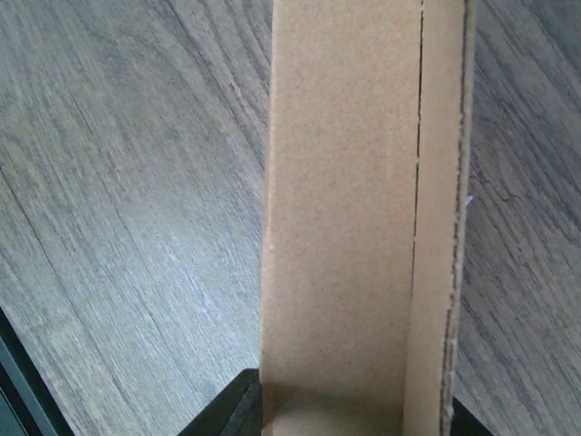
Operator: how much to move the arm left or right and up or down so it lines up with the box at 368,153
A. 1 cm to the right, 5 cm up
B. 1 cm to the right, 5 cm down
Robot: A
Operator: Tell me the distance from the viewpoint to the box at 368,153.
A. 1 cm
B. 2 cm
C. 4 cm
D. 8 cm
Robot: D
